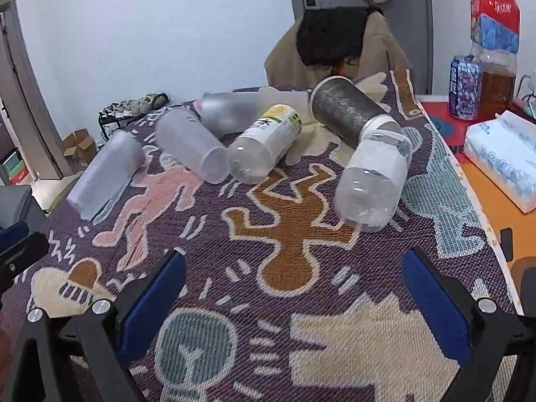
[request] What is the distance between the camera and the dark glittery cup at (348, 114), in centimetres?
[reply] 36.2 centimetres
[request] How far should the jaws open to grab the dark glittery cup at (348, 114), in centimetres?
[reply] 7.7 centimetres
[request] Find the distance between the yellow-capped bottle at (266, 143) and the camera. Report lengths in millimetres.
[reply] 345 millimetres
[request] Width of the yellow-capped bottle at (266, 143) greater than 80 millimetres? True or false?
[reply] false
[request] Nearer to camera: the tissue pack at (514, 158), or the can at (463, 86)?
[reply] the tissue pack
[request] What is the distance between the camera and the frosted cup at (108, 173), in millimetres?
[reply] 379 millimetres
